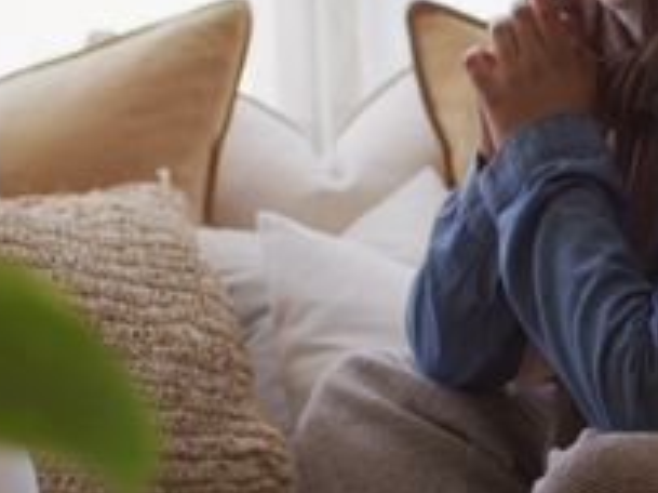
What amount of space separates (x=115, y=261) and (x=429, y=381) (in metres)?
0.31

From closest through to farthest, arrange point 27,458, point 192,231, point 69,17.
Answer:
point 27,458, point 192,231, point 69,17

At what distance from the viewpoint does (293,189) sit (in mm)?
3417

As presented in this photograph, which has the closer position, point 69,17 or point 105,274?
point 105,274

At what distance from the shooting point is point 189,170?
3.21m

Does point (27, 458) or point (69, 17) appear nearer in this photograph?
point (27, 458)

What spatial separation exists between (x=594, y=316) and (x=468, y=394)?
34 centimetres

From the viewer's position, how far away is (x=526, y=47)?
100 inches

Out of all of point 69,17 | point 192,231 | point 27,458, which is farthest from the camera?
point 69,17

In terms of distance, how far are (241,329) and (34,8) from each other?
628 mm

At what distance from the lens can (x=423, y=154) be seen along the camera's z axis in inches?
136

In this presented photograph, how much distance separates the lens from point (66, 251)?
272 cm

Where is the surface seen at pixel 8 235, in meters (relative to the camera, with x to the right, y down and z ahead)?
(-0.29, -0.01, 2.70)

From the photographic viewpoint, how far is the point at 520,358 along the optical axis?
8.89 ft

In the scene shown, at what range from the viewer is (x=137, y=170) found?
3.16 metres

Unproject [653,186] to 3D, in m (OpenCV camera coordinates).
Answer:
(0.28, -0.05, 2.57)

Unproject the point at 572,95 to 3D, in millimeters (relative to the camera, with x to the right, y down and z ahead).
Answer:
(210, -130, 2534)

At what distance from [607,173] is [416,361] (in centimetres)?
36

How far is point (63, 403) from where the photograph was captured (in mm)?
470

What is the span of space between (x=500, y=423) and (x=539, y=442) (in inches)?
1.6

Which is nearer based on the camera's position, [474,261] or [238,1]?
[474,261]

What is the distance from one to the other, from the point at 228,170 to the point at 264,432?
0.67 m

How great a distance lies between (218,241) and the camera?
3150 millimetres
